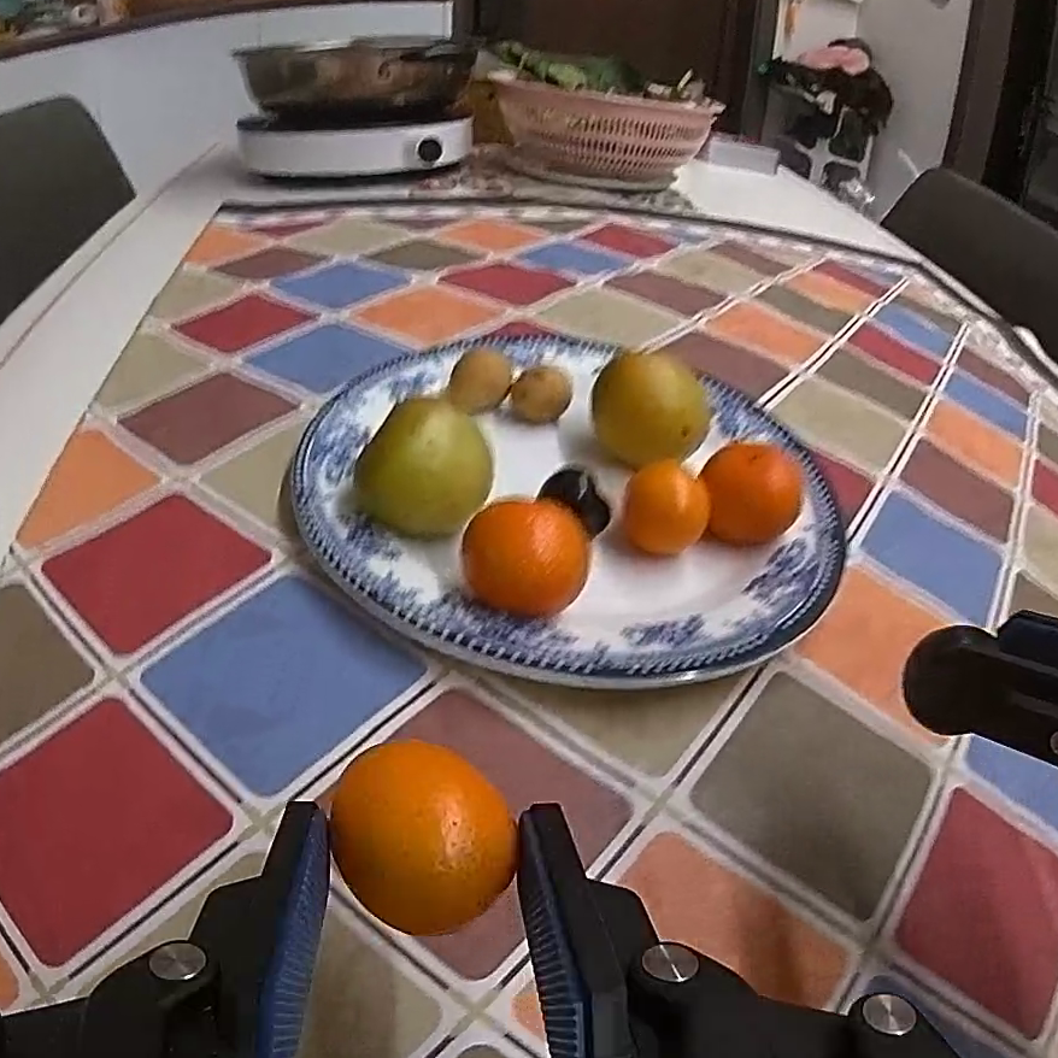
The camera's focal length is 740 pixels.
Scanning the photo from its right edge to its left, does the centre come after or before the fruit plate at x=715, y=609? after
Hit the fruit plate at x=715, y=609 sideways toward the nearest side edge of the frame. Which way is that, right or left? right
